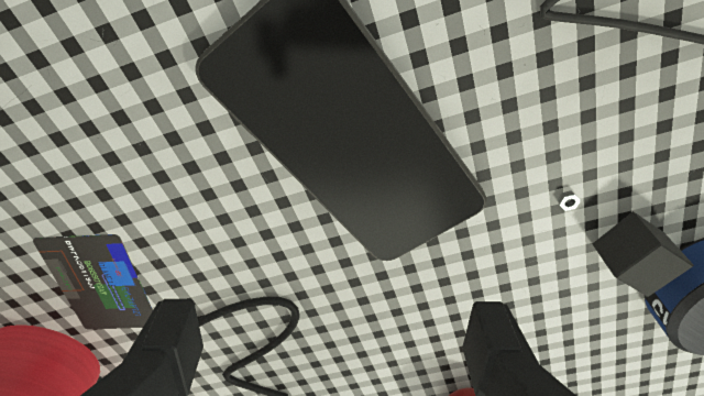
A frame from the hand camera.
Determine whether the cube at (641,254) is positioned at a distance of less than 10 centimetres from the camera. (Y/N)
N
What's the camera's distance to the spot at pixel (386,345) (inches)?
~13.4 inches
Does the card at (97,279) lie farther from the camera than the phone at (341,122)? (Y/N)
Y
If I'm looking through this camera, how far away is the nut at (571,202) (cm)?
~26.3 centimetres
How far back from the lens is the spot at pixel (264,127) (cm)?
~22.6 centimetres
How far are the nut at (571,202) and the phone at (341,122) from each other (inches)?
~5.7 inches
